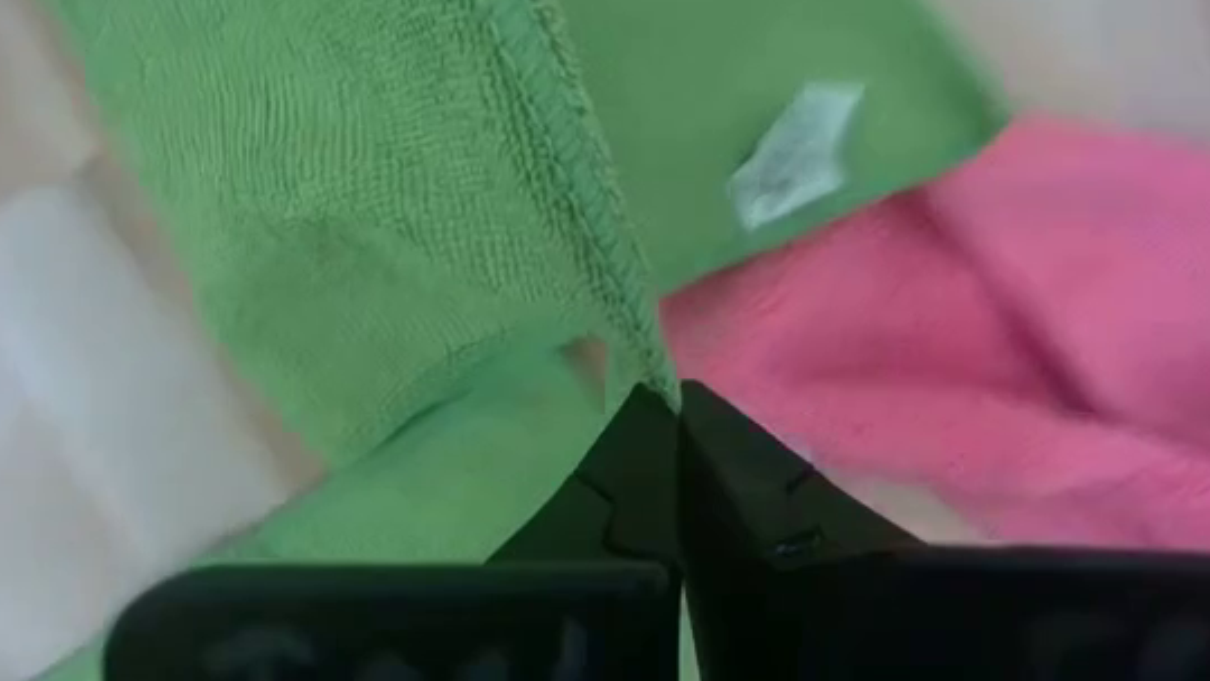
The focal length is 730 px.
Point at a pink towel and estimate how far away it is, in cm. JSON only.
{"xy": [1018, 346], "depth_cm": 16.4}
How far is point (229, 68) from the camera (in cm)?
16.0
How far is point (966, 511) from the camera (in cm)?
16.6
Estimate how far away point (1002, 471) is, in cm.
15.4
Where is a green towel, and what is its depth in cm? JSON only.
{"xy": [420, 189], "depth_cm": 15.9}
